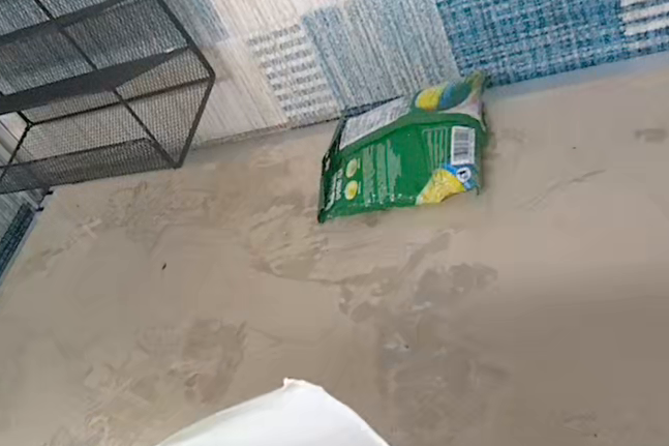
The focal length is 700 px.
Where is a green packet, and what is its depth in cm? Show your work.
Position in the image: (404, 153)
Edge pixels: (322, 180), (485, 128)
Span in pixels = √((485 - 322)² + (180 - 128)²) = 171 px
Physical span ≈ 14.5 cm
Depth = focal length × physical span / span in pixels = 700 × 14.5 / 171 = 59.4 cm
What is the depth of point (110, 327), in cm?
73.6
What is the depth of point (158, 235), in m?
0.789
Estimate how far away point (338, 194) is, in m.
0.627
